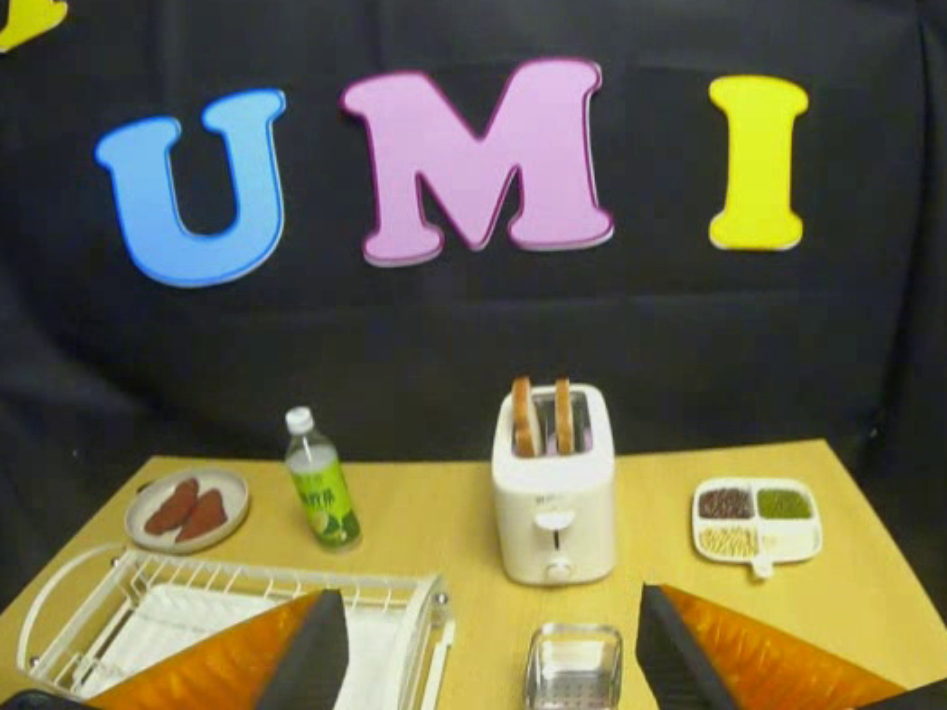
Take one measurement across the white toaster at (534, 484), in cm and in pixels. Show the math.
Physical span ≈ 10.6 cm
Edge pixels: (494, 486), (611, 483)
Span in the image = sqrt((611 - 494)^2 + (486 - 483)^2) = 117 px
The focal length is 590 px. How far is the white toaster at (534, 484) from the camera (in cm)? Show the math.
Distance from the camera = focal length * physical span / span in the image = 590 * 10.6 / 117 = 53.5 cm
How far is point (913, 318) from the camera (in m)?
0.801
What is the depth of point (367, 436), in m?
0.884
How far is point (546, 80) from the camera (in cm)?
67.8
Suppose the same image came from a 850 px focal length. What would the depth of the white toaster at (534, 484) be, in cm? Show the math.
Distance from the camera = focal length * physical span / span in the image = 850 * 10.6 / 117 = 77.0 cm
